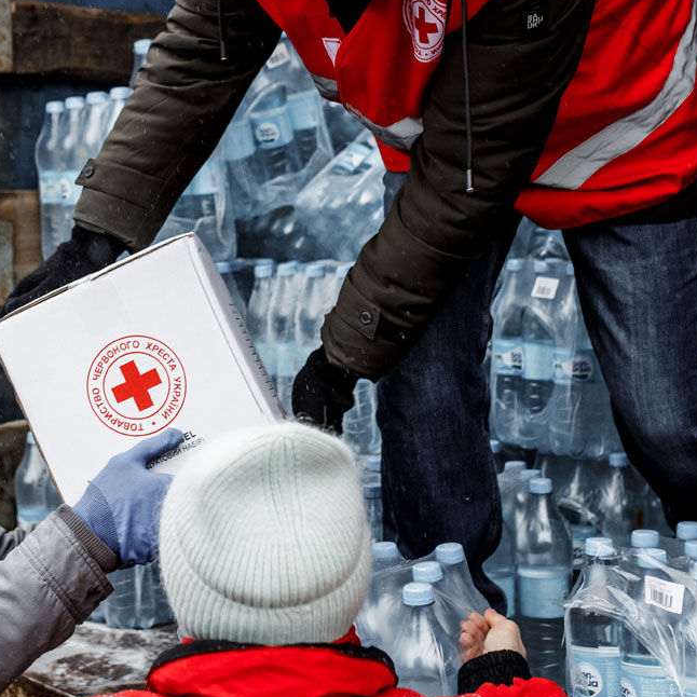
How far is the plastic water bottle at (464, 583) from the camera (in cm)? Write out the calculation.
Edges: (442, 543), (475, 613)
True size ≈ 15.3 cm
Apparent size = √((475 - 442)² + (613 - 543)²) = 77 px
Focal length ≈ 1290 px
Distance = focal length × true size / apparent size = 1290 × 15.3 / 77 = 256.3 cm
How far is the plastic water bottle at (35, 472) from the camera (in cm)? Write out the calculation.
Edges: (28, 431), (59, 506)
True size ≈ 23.8 cm
Apparent size = √((59 - 28)² + (506 - 431)²) = 81 px
Distance = focal length × true size / apparent size = 1290 × 23.8 / 81 = 379.0 cm
